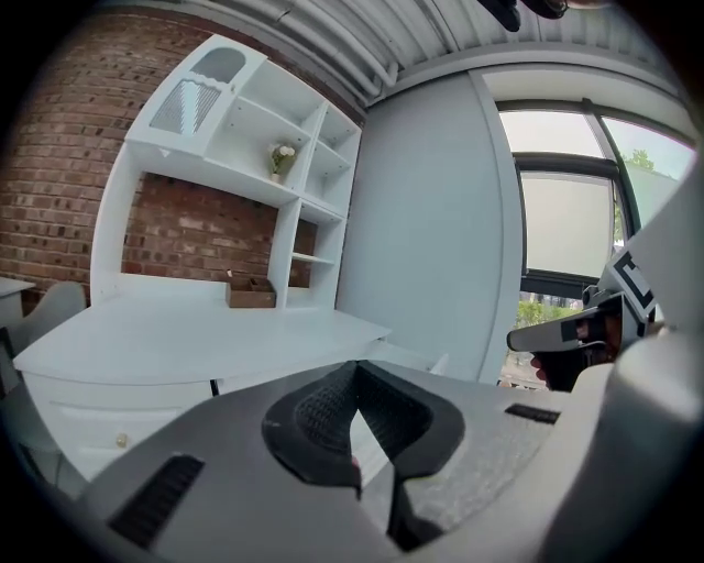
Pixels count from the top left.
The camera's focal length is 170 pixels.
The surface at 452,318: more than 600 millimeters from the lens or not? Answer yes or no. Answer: yes
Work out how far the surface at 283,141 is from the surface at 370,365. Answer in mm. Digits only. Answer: 1004
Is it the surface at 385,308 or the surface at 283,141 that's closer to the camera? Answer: surface at 283,141
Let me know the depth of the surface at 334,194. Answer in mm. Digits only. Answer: 929
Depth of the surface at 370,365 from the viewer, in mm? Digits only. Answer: 97
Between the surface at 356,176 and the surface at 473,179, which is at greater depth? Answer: surface at 356,176
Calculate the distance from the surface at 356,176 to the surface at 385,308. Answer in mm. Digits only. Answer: 1119
